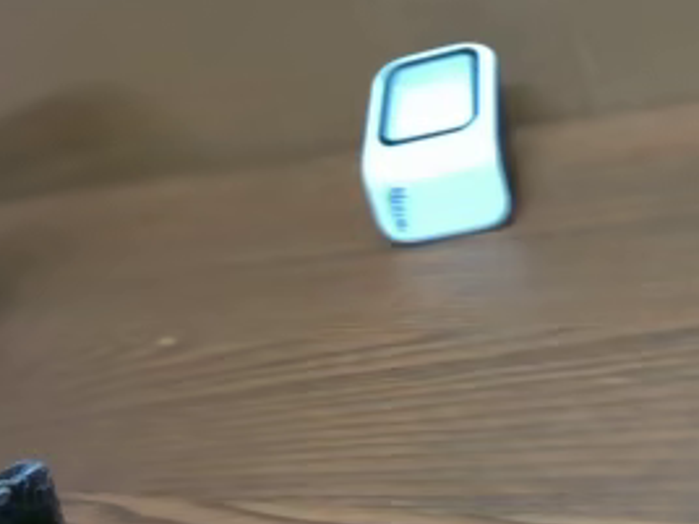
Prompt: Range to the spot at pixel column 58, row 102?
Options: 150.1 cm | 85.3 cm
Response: 85.3 cm

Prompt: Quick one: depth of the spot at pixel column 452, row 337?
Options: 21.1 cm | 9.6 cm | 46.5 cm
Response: 46.5 cm

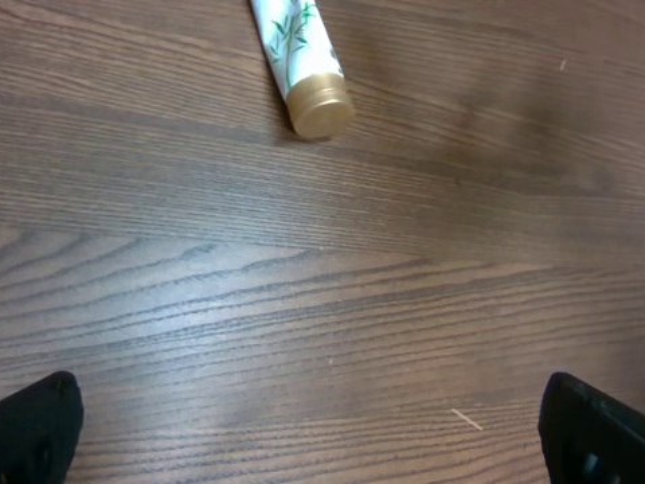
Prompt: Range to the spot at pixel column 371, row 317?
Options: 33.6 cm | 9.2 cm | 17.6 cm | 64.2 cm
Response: 33.6 cm

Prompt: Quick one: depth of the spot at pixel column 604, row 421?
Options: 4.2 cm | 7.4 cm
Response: 7.4 cm

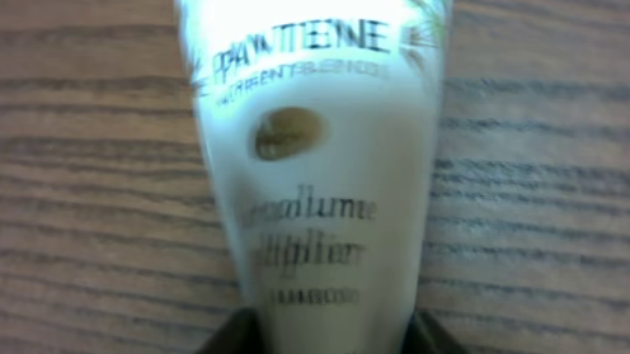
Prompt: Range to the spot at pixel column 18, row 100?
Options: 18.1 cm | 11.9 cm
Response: 11.9 cm

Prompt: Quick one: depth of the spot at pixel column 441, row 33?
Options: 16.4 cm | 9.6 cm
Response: 9.6 cm

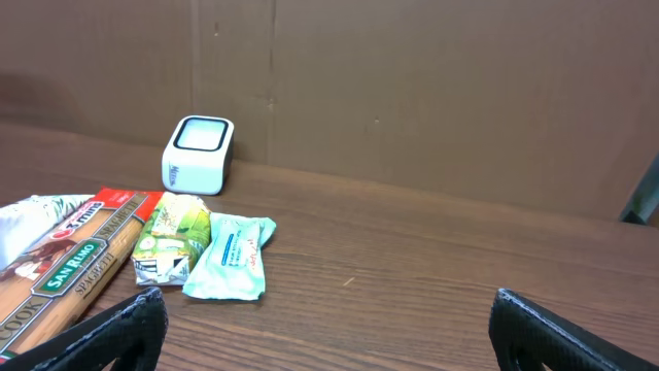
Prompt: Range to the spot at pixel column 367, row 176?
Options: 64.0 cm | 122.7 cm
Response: 64.0 cm

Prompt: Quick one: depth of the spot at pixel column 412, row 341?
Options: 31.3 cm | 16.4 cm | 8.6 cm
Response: 31.3 cm

